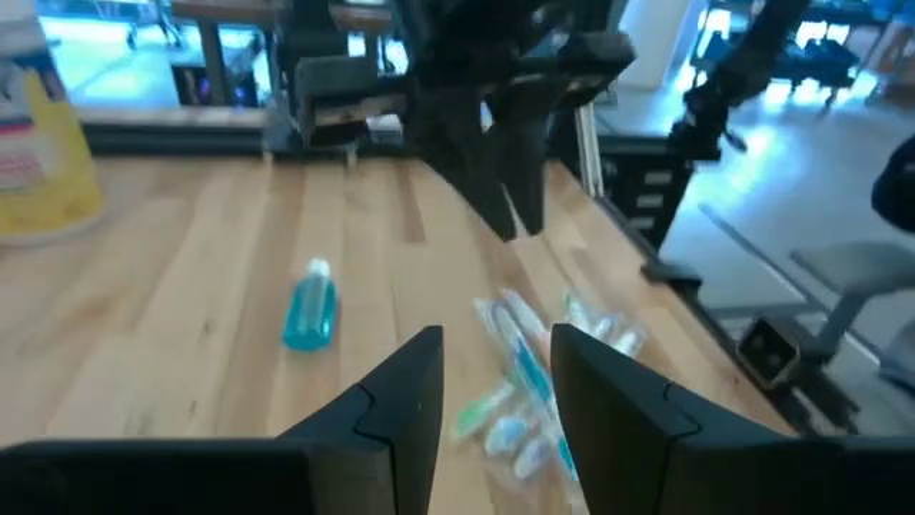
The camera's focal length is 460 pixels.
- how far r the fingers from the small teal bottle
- 0.276 m
